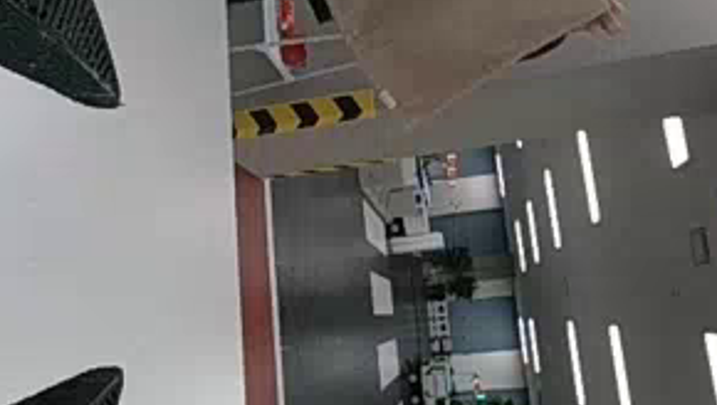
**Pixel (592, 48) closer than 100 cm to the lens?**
nope

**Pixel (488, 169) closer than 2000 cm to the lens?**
yep

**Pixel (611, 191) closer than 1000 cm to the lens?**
yep

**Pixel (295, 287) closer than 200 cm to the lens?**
nope

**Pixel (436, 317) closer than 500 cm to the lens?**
nope

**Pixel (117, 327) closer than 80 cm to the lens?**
yep

